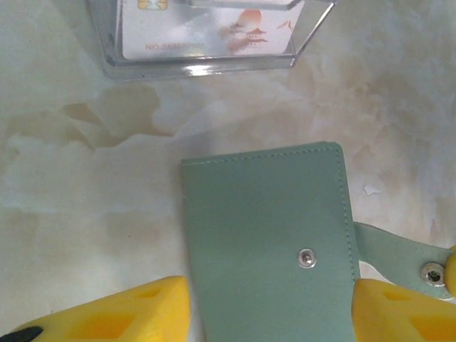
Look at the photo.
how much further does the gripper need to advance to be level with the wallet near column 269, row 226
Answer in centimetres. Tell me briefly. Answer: Estimated 5.8 cm.
